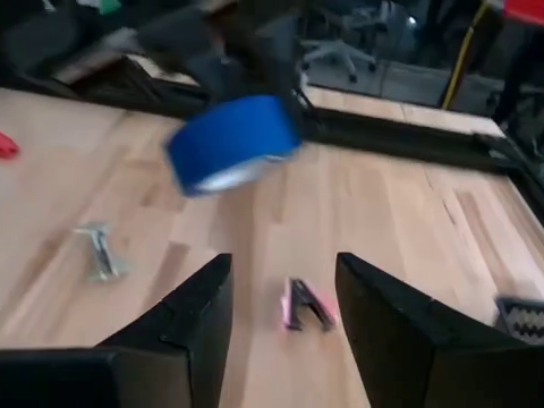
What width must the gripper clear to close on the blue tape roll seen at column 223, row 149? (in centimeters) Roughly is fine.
Looks like 3 centimeters.
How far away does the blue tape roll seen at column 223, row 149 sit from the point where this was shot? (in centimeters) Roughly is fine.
Estimated at 14 centimeters.
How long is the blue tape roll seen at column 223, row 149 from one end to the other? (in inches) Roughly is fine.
Somewhere around 2 inches.
